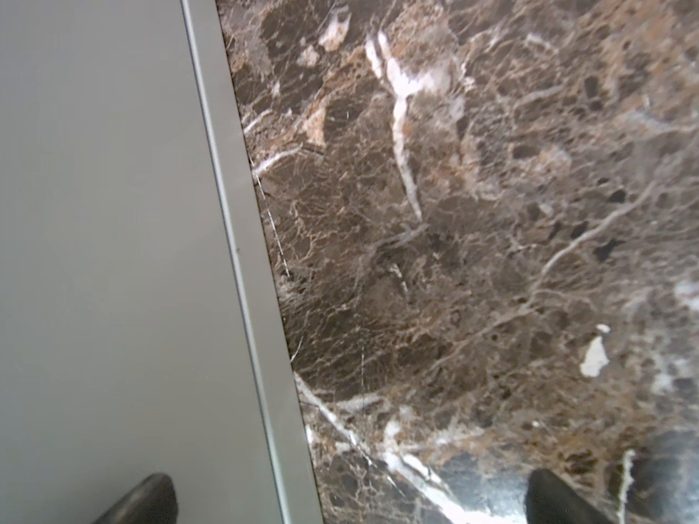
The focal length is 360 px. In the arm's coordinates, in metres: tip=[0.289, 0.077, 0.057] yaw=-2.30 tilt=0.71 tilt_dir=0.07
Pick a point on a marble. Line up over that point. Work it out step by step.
Marble: pixel (560, 159)
Going straight down, the gripper lands at: (412, 431)
Gap right in the picture ≈ 0.047 m
Gap up in the picture ≈ 0.087 m
Picture right, in the arm's axes = (cos(yaw), sin(yaw)) = (cos(-2.30), sin(-2.30)) = (-0.666, -0.746)
Picture up, in the arm's axes = (-sin(yaw), cos(yaw)) = (0.746, -0.666)
Move = gap right · picture right + gap up · picture up = 0.047 · (-0.666, -0.746) + 0.087 · (0.746, -0.666) = (0.034, -0.093) m
New position = tip + move = (0.289, 0.077) + (0.034, -0.093) = (0.323, -0.016) m
Distance to move = √(0.034² + (-0.093)²) = 0.099 m
Lined up already (within 0.02 m)? 0.099 ≥ 0.02, so no
